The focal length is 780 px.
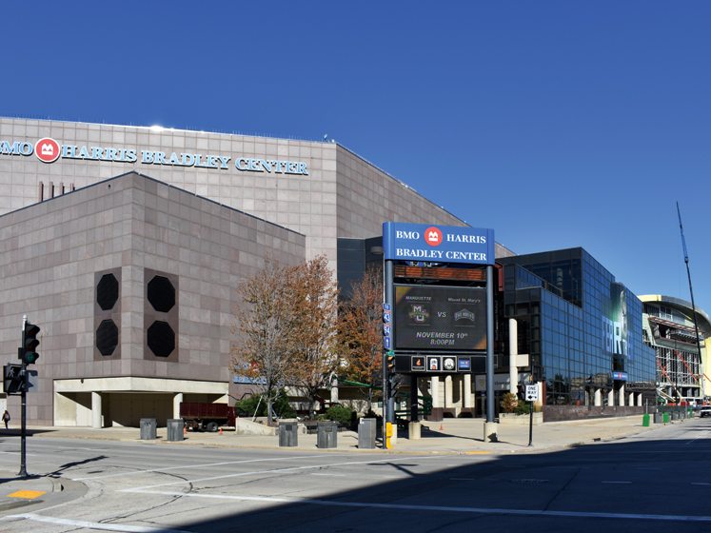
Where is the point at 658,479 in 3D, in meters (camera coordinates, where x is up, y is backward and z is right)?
(-5.44, -19.96, 7.74)

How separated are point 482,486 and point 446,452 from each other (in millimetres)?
13589

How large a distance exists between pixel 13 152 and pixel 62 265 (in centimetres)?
1815

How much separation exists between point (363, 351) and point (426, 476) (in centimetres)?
3907

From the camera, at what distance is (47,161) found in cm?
7690

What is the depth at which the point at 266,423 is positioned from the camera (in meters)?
51.0

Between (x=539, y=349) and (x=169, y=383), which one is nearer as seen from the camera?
(x=169, y=383)

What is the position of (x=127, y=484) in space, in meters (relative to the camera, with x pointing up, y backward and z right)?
(-5.78, -20.56, -6.04)

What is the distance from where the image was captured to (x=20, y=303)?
6834 cm

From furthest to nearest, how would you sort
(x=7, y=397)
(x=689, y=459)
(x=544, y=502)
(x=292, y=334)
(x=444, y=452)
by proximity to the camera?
(x=7, y=397) → (x=292, y=334) → (x=444, y=452) → (x=689, y=459) → (x=544, y=502)

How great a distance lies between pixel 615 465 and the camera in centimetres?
2444

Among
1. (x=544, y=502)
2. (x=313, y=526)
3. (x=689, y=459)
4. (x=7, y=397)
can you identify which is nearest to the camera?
(x=313, y=526)

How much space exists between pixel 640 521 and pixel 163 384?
5338cm

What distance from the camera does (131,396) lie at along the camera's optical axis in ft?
219

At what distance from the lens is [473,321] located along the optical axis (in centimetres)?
3988

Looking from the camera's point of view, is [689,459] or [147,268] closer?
[689,459]

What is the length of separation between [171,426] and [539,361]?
157 ft

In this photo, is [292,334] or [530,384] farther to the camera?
[292,334]

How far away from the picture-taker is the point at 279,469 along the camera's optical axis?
23940 millimetres

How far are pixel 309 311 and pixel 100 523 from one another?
45.1m

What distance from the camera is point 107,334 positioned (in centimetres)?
6083

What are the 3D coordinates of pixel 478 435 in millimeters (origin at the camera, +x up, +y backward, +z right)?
(-10263, -47354, 7457)

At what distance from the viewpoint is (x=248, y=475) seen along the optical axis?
22.1m
